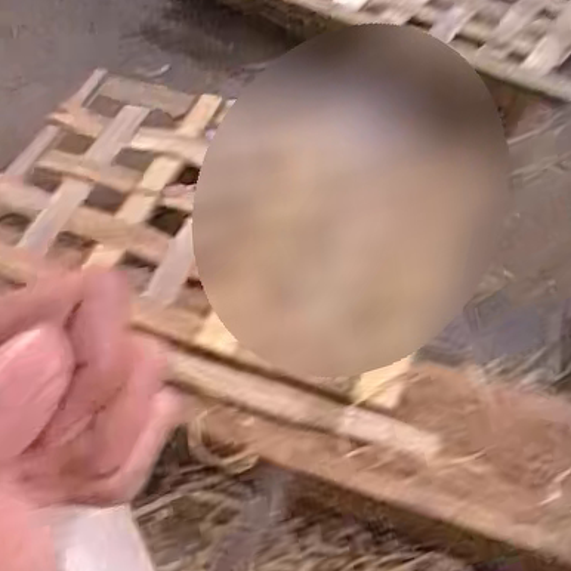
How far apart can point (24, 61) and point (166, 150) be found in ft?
0.808

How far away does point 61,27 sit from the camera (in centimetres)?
87.7

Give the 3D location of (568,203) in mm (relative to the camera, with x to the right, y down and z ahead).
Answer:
(244, -71, 739)

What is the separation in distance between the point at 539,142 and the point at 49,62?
18.91 inches

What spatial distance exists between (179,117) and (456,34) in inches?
11.57

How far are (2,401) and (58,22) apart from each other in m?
0.786

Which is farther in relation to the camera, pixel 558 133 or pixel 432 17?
pixel 432 17

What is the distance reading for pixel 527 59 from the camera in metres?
0.805

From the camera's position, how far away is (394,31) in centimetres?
83.7

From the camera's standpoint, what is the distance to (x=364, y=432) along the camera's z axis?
0.552 m

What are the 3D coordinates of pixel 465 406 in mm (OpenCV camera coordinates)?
(118, 79, 571)

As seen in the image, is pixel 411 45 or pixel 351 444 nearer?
pixel 351 444

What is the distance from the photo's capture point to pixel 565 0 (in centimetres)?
88.0

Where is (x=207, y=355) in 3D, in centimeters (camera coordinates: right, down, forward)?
(-5.3, 4.8, 59.1)

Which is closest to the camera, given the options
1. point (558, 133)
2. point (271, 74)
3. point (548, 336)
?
point (548, 336)

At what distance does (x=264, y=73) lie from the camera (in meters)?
0.850

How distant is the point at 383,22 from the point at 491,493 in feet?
1.669

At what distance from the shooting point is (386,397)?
565 mm

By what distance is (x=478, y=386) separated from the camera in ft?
1.921

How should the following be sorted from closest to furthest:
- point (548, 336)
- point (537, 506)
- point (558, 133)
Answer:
point (537, 506) → point (548, 336) → point (558, 133)

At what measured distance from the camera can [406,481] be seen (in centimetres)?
53.3

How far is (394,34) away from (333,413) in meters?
0.436
